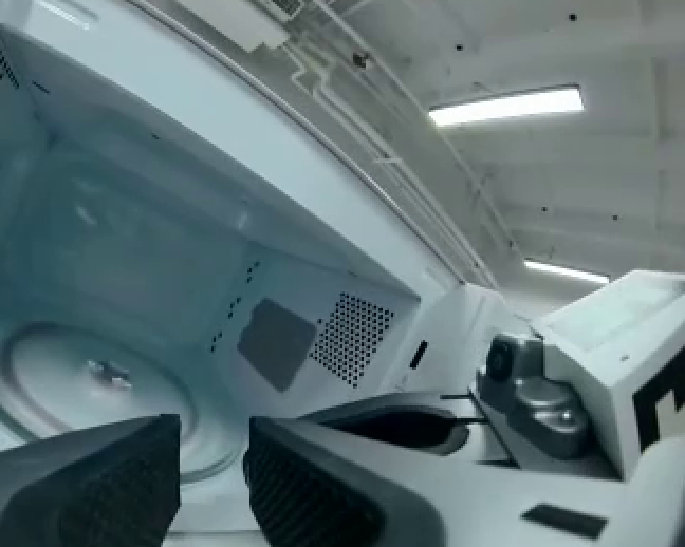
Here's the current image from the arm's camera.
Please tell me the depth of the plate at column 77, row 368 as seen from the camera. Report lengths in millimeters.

195 mm

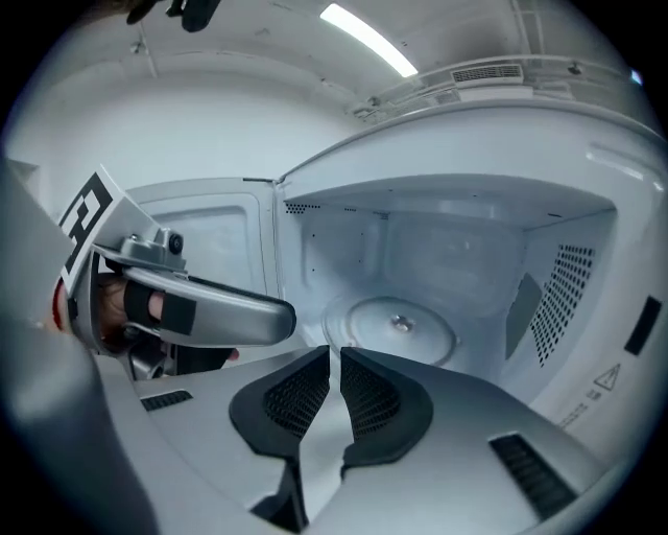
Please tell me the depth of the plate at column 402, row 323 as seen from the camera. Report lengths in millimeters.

241 mm

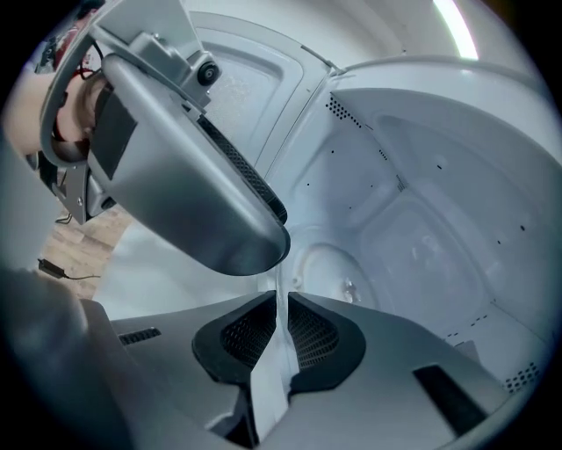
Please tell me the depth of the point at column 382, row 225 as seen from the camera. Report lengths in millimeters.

267 mm

